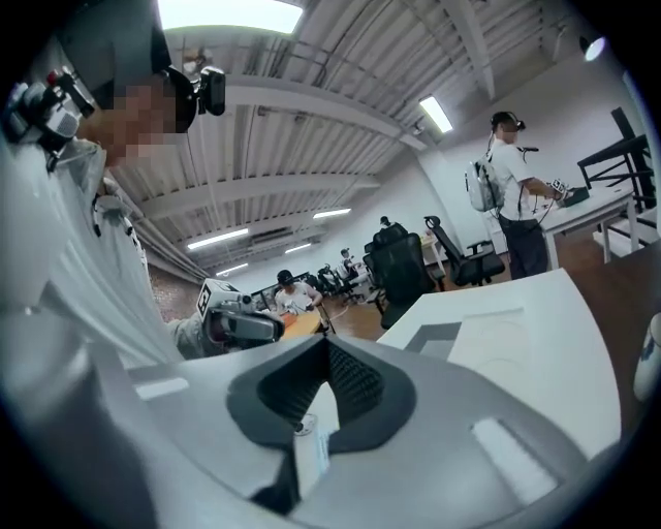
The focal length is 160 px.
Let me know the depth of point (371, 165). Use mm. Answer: Approximately 3757 mm.
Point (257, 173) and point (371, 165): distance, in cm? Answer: approx 293.3 cm
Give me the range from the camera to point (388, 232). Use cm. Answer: Depth: 151.7 cm.
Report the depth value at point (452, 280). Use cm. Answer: Approximately 144.3 cm.
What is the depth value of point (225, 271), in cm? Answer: The camera is 446.2 cm from point (225, 271).
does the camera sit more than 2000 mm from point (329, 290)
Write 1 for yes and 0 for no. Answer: 1
